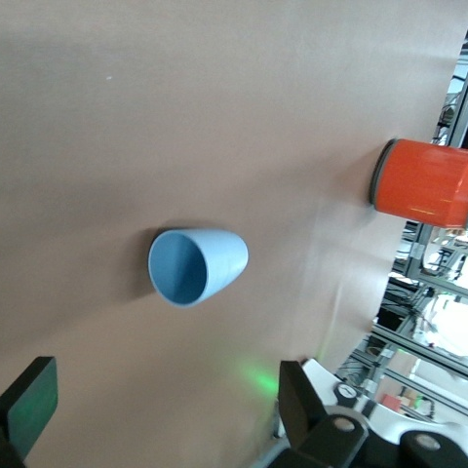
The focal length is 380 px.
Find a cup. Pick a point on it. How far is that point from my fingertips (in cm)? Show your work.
Where the fingertips would meet: at (168, 381), depth ≈ 16.4 cm
Cup: at (196, 265), depth ≈ 42.7 cm
Ahead = object depth - fingertip depth = 42.7 - 16.4 = 26.3 cm
Right of the fingertips ≈ 1.5 cm
Down from the fingertips ≈ -3.1 cm
Straight-line distance = √(ahead² + right² + down²) = √(26.3² + 1.5² + (-3.1)²) = 26.5 cm
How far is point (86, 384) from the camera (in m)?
0.39
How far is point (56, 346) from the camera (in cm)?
34.7
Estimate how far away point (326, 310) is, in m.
0.94
